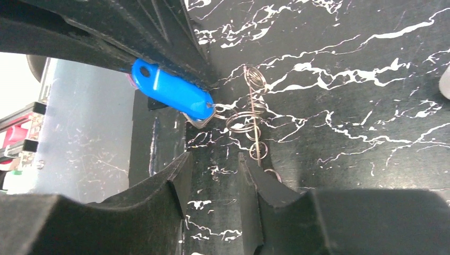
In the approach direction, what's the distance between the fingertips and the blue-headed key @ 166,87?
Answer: 0.6 cm
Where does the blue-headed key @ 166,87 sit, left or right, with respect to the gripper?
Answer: Left
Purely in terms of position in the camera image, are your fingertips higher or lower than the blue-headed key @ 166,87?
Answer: Lower
